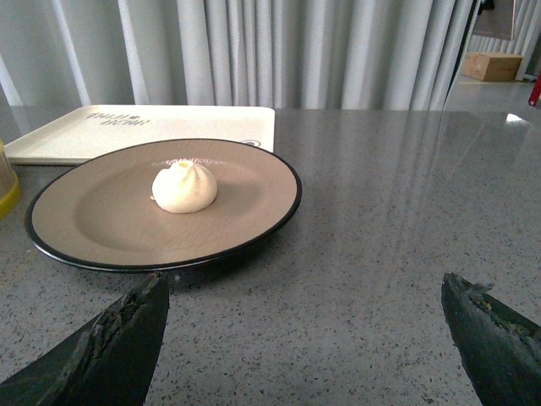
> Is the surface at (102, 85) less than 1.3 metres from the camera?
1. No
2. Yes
2
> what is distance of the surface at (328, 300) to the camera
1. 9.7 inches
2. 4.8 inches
1
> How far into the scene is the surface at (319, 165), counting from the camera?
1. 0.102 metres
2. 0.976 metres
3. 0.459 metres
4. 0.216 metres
3
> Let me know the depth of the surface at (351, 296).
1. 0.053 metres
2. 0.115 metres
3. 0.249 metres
3
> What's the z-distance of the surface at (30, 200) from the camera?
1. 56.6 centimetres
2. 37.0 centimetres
2
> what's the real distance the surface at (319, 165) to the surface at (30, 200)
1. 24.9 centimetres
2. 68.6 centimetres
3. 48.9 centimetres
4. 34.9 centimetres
4
